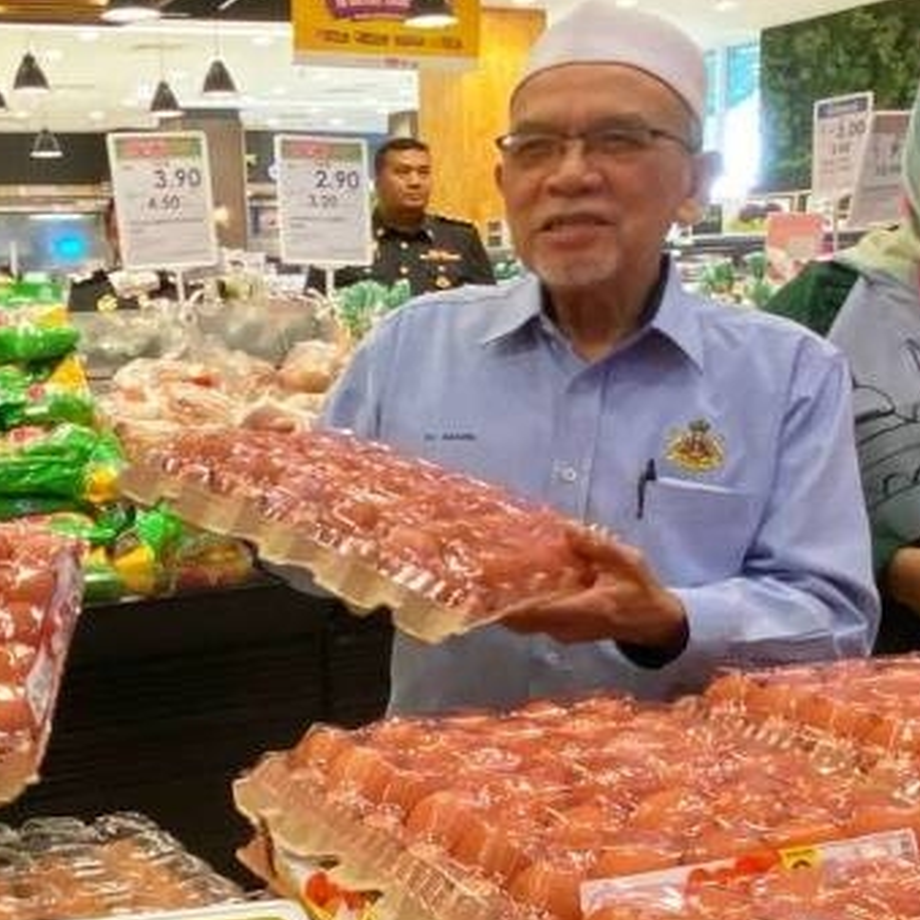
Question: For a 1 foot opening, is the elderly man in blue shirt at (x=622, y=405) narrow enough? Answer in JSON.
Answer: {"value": false}

